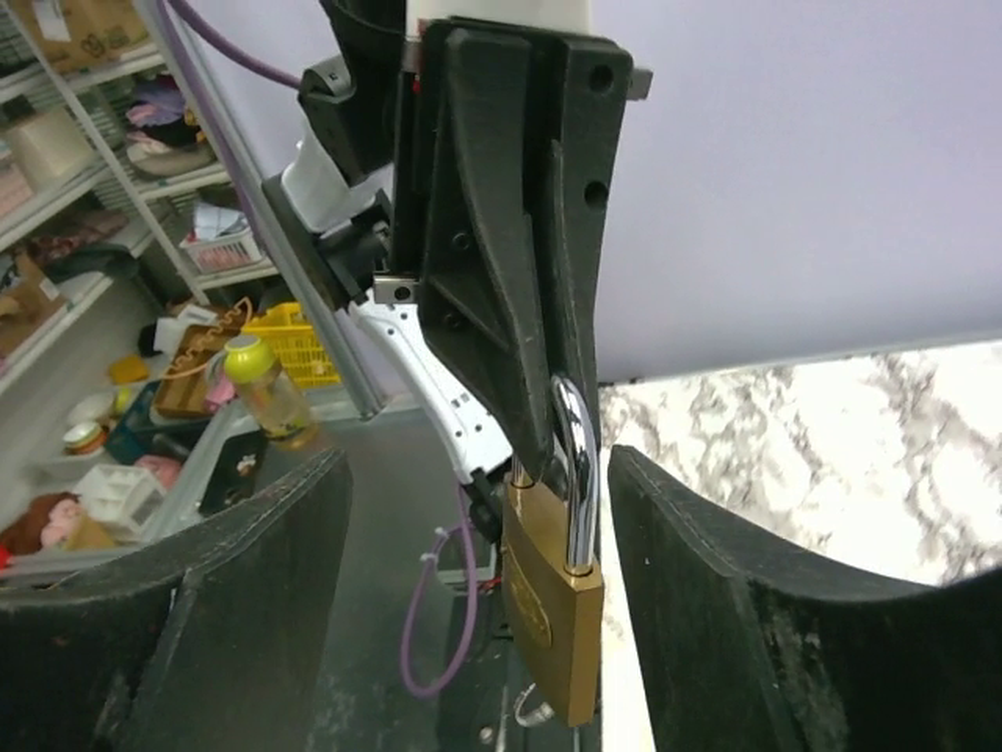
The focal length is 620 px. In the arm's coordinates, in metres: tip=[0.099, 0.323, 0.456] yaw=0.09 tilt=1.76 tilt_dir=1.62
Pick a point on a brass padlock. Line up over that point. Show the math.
Brass padlock: at (555, 588)
Spot straight below the gripper: (529, 588)
Offset right in the picture ≈ 0.010 m
Offset up in the picture ≈ -0.006 m
Picture right, in the arm's axes = (cos(yaw), sin(yaw)) = (cos(0.09), sin(0.09)) = (0.996, 0.090)
Picture up, in the arm's axes = (-sin(yaw), cos(yaw)) = (-0.090, 0.996)
Move = offset right × picture right + offset up × picture up = 0.010 × (0.996, 0.090) + (-0.006) × (-0.090, 0.996) = (0.011, -0.005) m
Target = tip + move = (0.099, 0.323) + (0.011, -0.005) = (0.110, 0.318) m
Length of the move = √(0.011² + (-0.005)²) = 0.012 m
Lined up before moving (within 0.02 m)? 0.012 < 0.02, so yes
